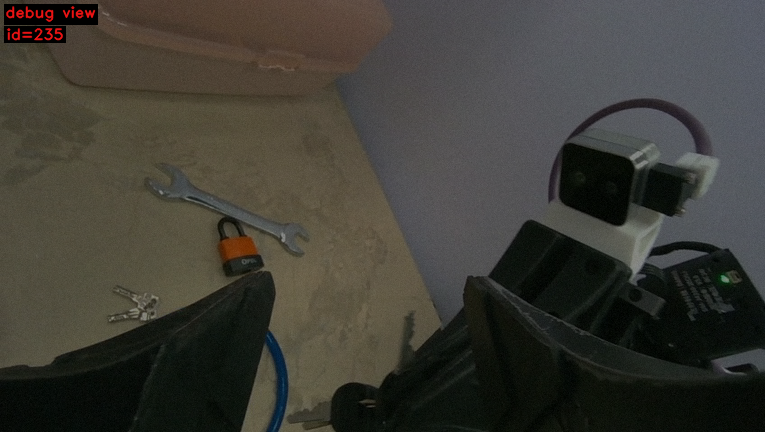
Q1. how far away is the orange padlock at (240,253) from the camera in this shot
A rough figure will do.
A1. Approximately 0.45 m.

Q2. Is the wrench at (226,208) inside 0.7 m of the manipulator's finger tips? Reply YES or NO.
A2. YES.

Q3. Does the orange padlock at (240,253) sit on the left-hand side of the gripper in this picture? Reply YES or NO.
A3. YES.

